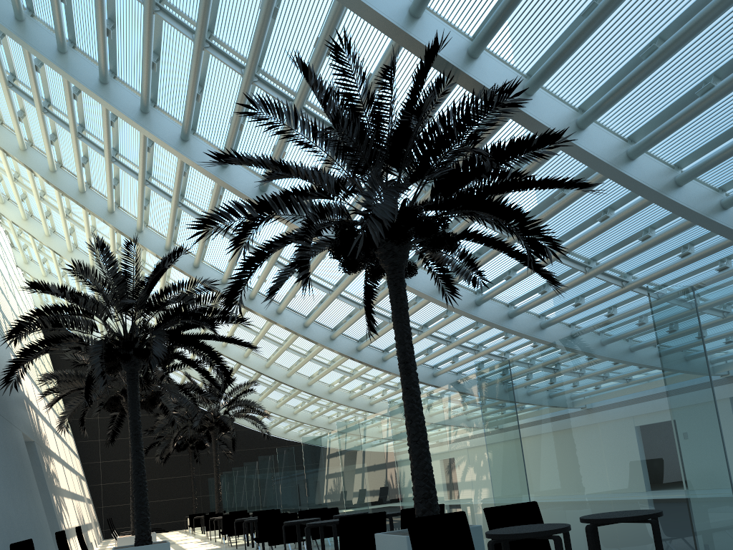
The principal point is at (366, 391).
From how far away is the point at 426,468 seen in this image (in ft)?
25.7

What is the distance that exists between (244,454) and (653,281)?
28138 mm

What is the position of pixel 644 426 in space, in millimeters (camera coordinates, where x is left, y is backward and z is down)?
(-2671, -5993, 339)

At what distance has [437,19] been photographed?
8.62 m

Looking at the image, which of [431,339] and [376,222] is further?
[431,339]

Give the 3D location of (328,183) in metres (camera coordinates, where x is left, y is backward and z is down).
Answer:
(0.48, -7.90, -2.62)

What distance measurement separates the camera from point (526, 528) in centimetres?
507

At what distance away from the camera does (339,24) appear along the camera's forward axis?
9.55 metres

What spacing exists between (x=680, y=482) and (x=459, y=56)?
641 cm

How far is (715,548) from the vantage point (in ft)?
16.3

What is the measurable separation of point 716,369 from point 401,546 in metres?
3.77

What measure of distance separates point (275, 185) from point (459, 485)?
27.6 ft

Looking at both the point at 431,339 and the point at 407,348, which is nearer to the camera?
the point at 407,348

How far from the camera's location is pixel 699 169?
30.6ft

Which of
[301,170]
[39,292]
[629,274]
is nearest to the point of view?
[301,170]

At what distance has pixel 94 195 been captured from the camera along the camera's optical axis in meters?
18.5

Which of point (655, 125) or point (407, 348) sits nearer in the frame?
point (407, 348)

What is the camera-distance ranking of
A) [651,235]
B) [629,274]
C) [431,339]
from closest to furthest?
[651,235] → [629,274] → [431,339]

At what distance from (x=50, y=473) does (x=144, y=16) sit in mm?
11311

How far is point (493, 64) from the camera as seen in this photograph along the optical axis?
8837 mm

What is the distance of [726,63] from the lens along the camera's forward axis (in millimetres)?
8012

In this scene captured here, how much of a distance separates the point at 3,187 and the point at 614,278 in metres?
21.4

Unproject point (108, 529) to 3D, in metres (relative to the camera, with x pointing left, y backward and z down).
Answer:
(14.07, -34.03, 7.54)
